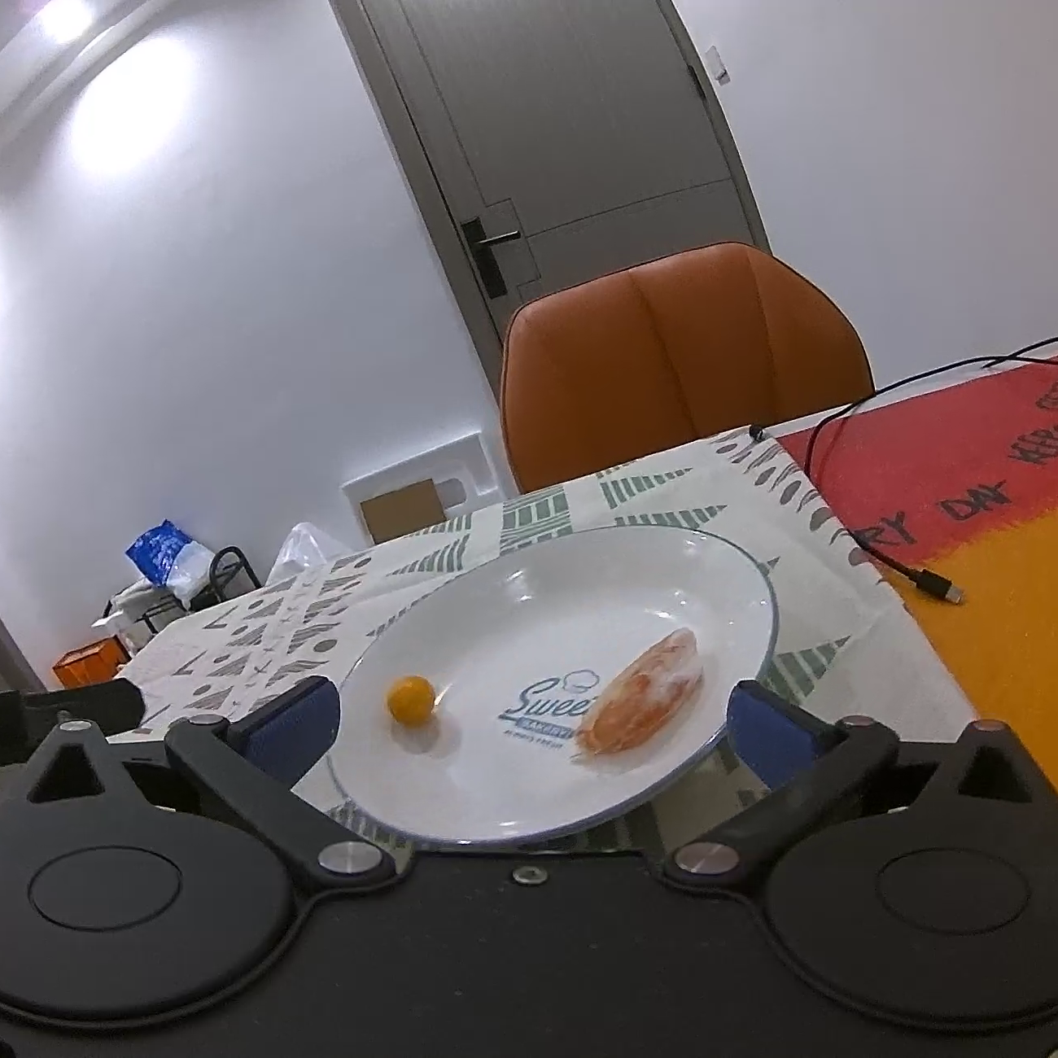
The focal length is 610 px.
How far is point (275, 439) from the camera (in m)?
1.761
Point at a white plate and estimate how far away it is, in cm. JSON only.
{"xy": [551, 618], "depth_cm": 32.8}
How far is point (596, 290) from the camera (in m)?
0.760
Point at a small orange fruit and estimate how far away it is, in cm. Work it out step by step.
Position in the image: (411, 699)
Opposite edges: (410, 675), (410, 726)
Size in pixels = 726 - 675 = 51 px
Actual size ≈ 2.5 cm
Depth = focal length × actual size / size in pixels = 610 × 2.5 / 51 = 29.9 cm
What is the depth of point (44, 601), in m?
2.045
